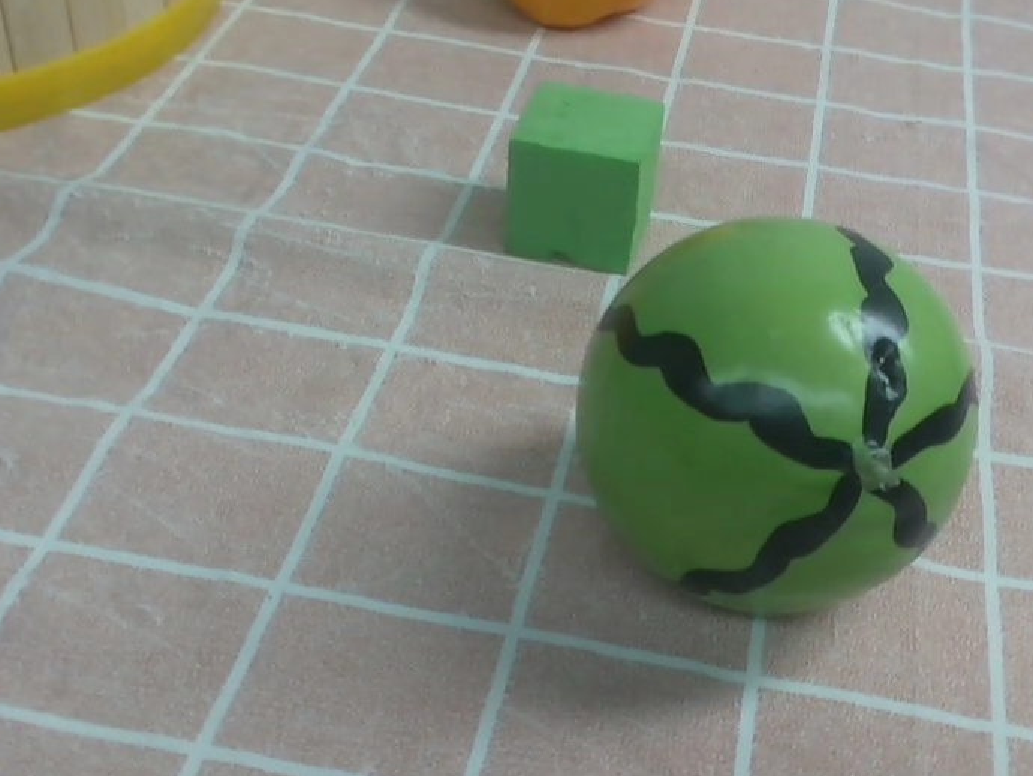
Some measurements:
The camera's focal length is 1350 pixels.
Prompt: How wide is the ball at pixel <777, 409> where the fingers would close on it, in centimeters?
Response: 7.3 cm.

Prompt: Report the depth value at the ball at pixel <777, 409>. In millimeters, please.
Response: 227 mm.

